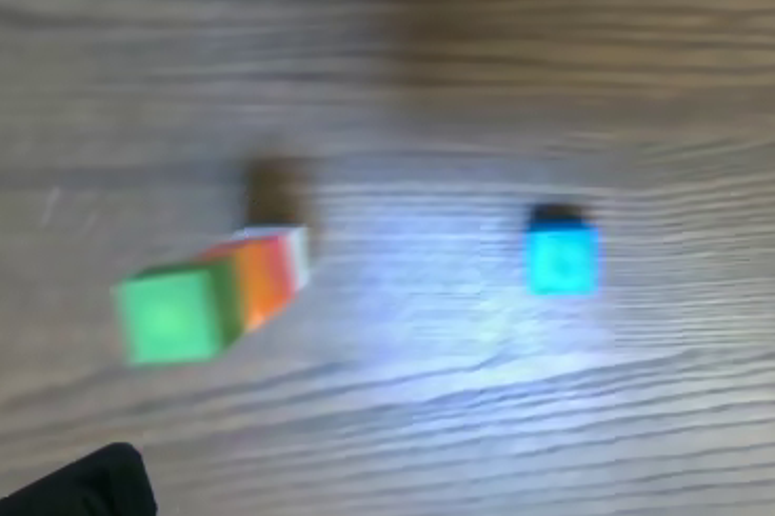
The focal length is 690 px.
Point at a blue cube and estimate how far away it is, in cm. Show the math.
Position in the image: (559, 253)
Endpoints: (563, 222), (563, 293)
Size in the image = 293 − 222 = 71 px
Real size ≈ 2.8 cm
Distance = focal length × real size ÷ size in the image = 690 × 2.8 ÷ 71 = 27.2 cm
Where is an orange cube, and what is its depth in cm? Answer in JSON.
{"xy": [257, 279], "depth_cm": 23.7}
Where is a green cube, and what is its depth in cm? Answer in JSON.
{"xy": [169, 312], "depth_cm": 19.9}
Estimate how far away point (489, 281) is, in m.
0.299
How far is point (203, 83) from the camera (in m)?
0.286
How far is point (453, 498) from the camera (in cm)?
32.3
